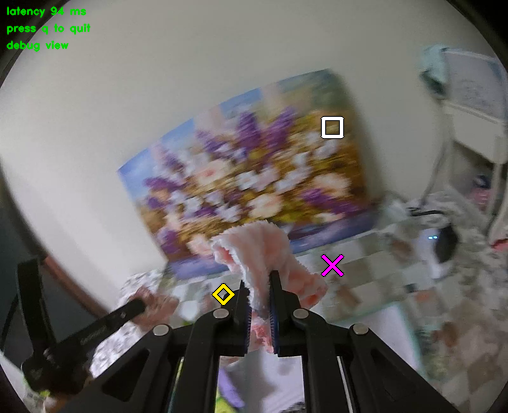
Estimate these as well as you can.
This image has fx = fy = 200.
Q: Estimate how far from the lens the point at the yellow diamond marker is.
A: 476 mm.
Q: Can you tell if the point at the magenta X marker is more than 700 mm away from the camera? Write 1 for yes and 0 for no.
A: 0
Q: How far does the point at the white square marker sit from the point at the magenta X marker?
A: 304 mm.
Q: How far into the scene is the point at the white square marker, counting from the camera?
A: 353 mm.
